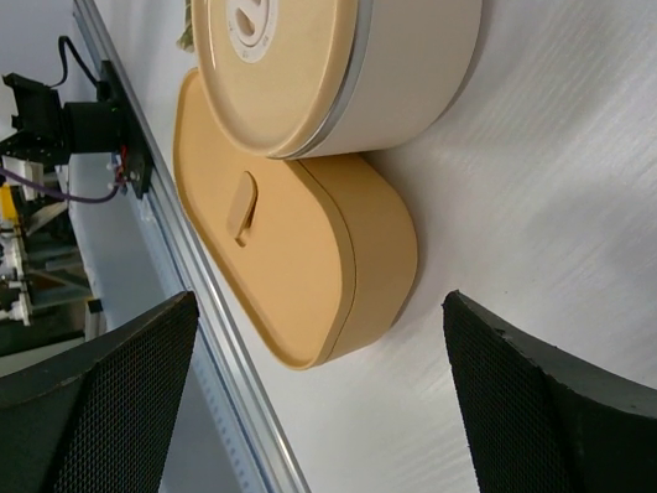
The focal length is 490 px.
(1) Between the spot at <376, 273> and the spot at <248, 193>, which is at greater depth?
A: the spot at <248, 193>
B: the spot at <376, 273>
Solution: A
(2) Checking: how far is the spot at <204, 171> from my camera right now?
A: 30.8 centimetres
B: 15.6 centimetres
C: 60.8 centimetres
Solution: A
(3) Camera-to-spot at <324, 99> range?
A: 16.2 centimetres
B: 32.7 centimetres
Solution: A
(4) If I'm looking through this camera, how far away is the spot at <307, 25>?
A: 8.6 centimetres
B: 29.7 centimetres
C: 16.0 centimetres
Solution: C
